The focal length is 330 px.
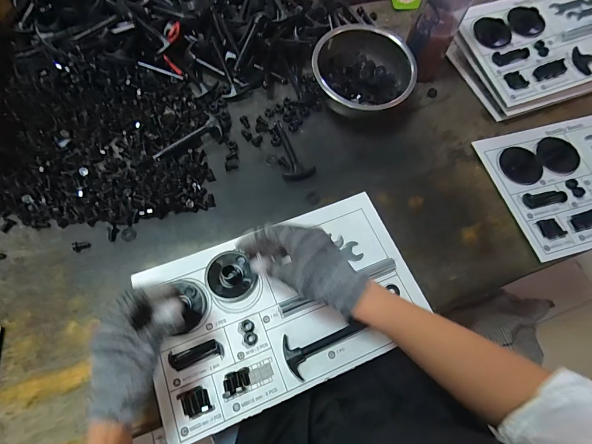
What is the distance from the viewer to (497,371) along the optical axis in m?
0.326

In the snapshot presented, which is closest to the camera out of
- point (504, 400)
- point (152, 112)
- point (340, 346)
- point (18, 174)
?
point (504, 400)

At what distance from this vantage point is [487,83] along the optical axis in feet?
1.973

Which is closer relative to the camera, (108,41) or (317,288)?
(317,288)

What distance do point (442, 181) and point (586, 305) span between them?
1.183 m

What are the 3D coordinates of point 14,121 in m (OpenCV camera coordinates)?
(-0.459, -0.164, 0.534)

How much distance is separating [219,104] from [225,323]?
38.3 cm

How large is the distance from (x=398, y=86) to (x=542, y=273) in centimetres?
114.7

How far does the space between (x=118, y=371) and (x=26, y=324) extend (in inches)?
8.81

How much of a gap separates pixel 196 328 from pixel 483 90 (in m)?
0.644

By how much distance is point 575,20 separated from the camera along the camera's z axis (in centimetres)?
63.2

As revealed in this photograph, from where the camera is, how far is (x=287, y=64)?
2.031 feet

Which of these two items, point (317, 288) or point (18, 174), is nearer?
point (317, 288)

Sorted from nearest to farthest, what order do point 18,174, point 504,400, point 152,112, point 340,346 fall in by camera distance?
point 504,400 → point 340,346 → point 18,174 → point 152,112

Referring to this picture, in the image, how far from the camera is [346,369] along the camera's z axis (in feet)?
1.397

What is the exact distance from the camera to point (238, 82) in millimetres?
606

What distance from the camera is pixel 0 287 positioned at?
450 mm

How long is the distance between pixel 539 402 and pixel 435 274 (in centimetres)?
20.2

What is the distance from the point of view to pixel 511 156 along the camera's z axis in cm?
56.6

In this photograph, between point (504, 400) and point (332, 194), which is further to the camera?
point (332, 194)

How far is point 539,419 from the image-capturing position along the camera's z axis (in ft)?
0.959

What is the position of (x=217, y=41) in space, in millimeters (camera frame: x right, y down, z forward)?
(-147, -337, 611)

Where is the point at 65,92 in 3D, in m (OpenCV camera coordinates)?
(-0.373, -0.211, 0.531)
